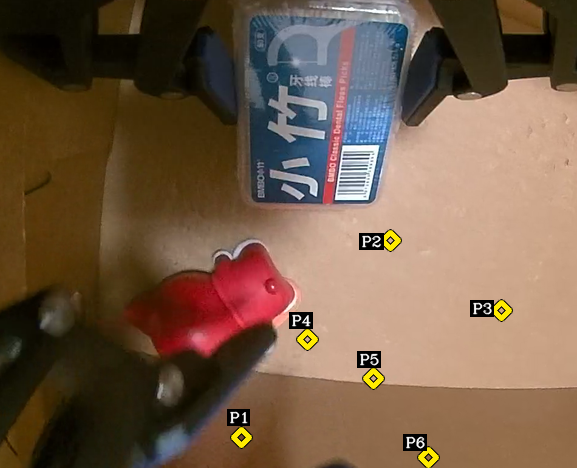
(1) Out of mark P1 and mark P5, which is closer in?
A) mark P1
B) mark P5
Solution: A
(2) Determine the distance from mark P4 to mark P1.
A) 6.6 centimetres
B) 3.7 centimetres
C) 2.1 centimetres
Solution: A
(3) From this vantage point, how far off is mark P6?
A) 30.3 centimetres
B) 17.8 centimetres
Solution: B
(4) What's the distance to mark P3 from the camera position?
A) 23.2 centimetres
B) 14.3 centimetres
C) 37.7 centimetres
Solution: A
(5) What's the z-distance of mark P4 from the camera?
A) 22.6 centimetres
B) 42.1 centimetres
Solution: A
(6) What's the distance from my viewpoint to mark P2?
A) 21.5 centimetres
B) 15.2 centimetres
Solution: A
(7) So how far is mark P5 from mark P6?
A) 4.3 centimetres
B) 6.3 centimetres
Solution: B
